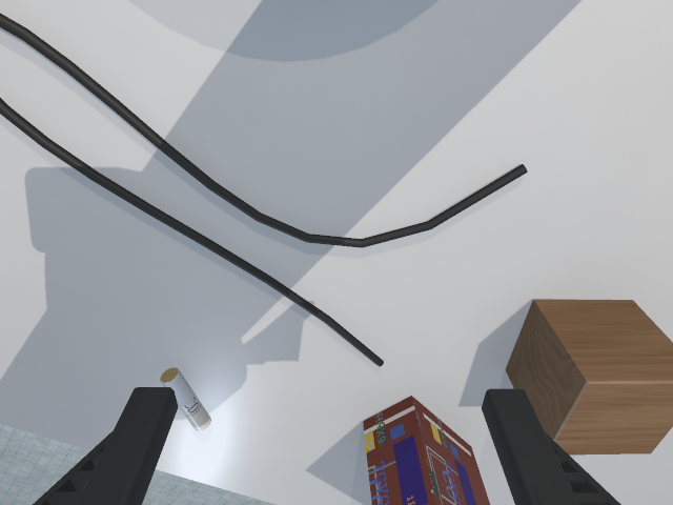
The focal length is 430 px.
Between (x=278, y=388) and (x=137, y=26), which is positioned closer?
(x=137, y=26)

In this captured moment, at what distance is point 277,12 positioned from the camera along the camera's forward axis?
0.140m

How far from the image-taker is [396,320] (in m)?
0.220

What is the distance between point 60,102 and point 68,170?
2.7 centimetres

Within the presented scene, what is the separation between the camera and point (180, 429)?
0.862 feet

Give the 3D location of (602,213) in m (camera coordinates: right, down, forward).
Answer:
(0.117, -0.017, 0.189)

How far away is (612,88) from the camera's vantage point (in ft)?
0.522

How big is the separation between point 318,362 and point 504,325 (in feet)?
0.330

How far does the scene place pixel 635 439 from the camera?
197 mm

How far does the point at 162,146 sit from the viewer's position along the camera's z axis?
6.28 inches

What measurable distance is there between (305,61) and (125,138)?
0.073 m

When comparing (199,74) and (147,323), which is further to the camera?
(147,323)

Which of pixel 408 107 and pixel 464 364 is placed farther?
pixel 464 364

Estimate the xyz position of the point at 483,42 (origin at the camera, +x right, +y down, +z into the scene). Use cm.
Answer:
(5.1, -7.2, 14.8)

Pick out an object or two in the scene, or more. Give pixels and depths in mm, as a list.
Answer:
- battery (186, 399): 233 mm
- box (420, 460): 222 mm
- cube (595, 375): 176 mm

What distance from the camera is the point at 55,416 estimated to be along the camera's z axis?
0.250 meters

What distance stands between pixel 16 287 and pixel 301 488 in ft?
0.735

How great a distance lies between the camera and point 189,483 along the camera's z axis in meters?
1.976
